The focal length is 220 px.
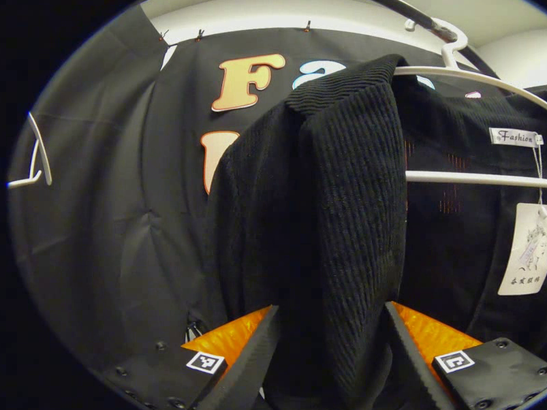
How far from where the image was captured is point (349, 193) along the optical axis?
0.332 feet

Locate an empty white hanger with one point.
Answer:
(37, 165)

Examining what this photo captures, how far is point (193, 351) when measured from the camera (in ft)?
0.25

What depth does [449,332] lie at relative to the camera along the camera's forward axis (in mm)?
65

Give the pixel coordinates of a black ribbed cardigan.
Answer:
(347, 186)

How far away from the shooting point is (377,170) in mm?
99

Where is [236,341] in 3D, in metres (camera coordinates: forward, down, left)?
(0.092, 0.078, 0.025)

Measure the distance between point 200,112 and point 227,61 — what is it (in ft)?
1.02

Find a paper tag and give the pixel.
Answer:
(527, 250)

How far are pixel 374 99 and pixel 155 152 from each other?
3.168 feet

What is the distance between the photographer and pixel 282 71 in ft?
2.53

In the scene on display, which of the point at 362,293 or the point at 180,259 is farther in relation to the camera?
the point at 180,259

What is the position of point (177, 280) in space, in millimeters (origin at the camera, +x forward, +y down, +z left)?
(887, 373, 465)

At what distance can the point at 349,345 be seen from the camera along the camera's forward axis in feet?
0.32

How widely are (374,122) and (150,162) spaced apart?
0.97m

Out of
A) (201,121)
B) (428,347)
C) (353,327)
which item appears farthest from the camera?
(201,121)

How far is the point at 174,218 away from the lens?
0.90 m

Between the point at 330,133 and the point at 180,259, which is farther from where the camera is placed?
the point at 180,259

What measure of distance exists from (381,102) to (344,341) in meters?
0.16

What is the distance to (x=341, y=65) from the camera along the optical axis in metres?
0.73
